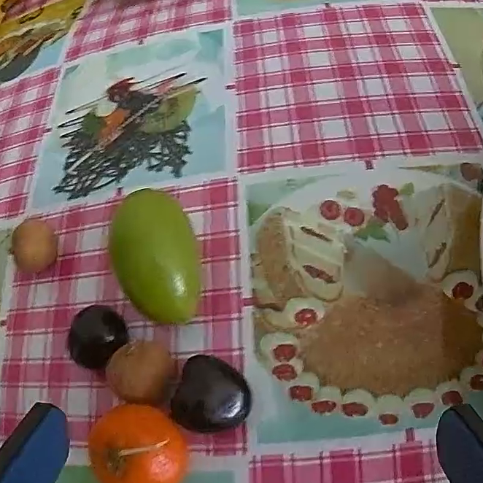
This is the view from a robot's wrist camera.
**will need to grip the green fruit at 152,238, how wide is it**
A grasp on the green fruit at 152,238 requires a jaw opening of about 3.5 centimeters.

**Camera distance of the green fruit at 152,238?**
In this image, the depth of the green fruit at 152,238 is roughly 16.3 centimeters.

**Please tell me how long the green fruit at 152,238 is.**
Physically, the green fruit at 152,238 is about 5.2 centimeters in length.

